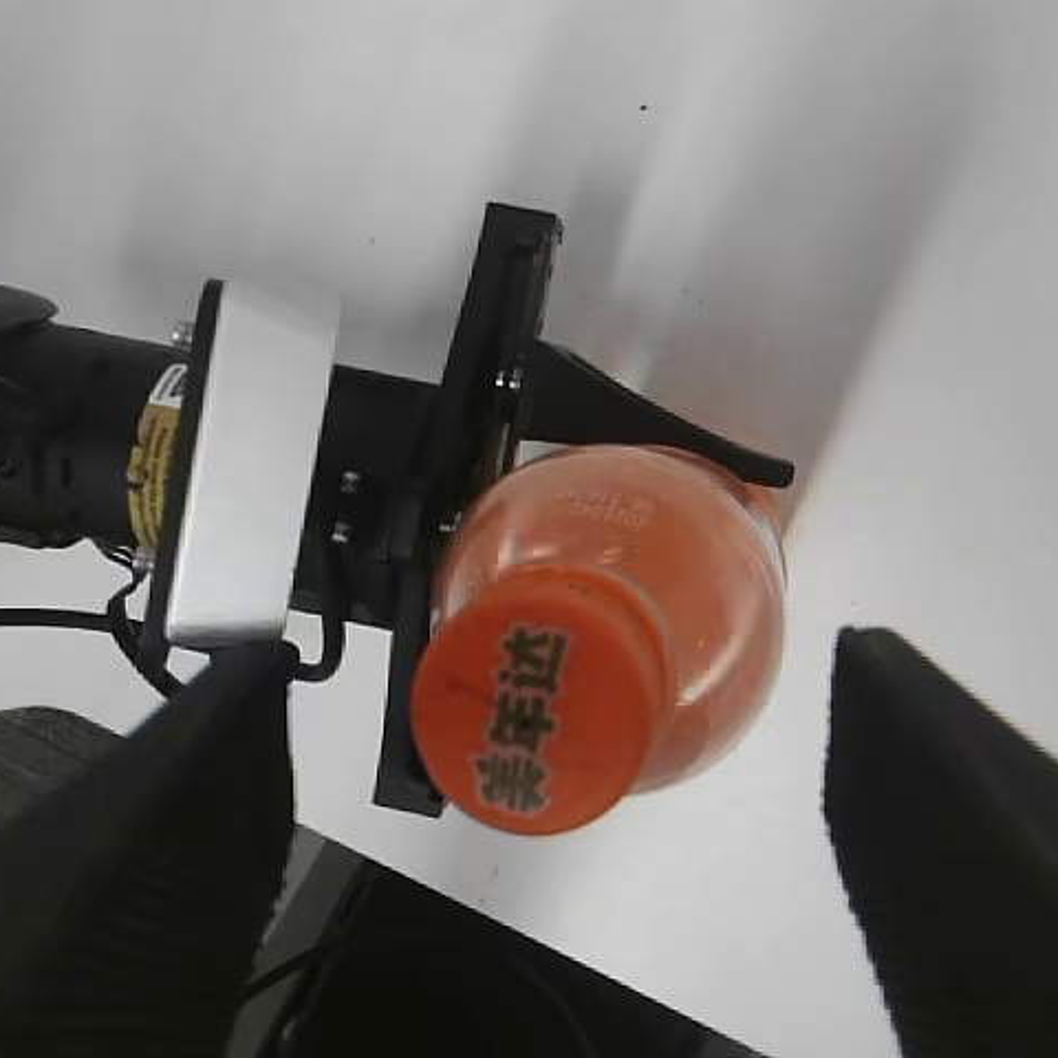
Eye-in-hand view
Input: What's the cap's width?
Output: The cap has a width of 1.1 in.
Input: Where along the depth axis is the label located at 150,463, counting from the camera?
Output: From the lens, the label located at 150,463 is about 10.6 in away.
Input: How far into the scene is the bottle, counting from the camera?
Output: The estimated depth of the bottle from the camera is 5.0 in.
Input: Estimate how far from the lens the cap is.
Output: As far as I can tell, the cap is 4.9 in from the camera.
